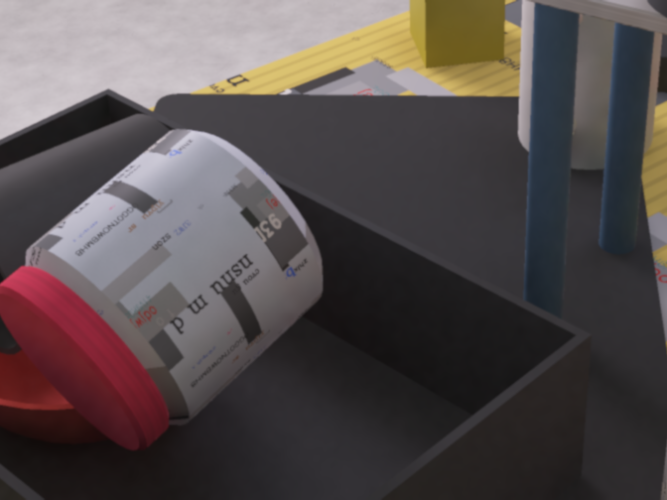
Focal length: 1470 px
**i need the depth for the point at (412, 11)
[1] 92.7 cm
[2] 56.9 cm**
[1] 92.7 cm

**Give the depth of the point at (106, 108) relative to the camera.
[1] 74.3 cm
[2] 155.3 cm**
[1] 74.3 cm

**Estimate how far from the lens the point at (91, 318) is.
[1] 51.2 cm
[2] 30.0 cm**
[1] 51.2 cm

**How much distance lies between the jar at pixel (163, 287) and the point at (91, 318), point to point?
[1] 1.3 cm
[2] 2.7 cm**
[2] 2.7 cm

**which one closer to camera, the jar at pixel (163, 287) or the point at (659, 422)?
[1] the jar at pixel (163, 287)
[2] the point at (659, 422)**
[1] the jar at pixel (163, 287)

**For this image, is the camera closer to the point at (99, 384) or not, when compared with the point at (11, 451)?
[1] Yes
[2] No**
[1] Yes

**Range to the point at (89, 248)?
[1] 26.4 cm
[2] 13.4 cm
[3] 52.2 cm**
[3] 52.2 cm

